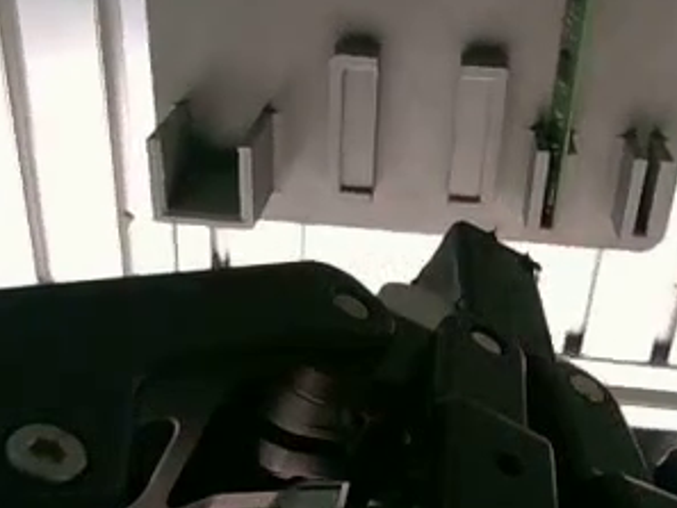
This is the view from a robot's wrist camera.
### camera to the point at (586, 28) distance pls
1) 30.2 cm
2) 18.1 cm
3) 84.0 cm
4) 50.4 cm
1) 30.2 cm

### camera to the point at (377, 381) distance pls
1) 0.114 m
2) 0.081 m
1) 0.114 m

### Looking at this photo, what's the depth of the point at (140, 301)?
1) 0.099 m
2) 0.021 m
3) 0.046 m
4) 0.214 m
1) 0.099 m

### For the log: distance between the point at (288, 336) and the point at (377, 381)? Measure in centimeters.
1.5 cm

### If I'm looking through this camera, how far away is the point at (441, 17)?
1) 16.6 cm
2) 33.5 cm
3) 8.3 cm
2) 33.5 cm

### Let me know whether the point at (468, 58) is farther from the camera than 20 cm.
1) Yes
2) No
1) Yes

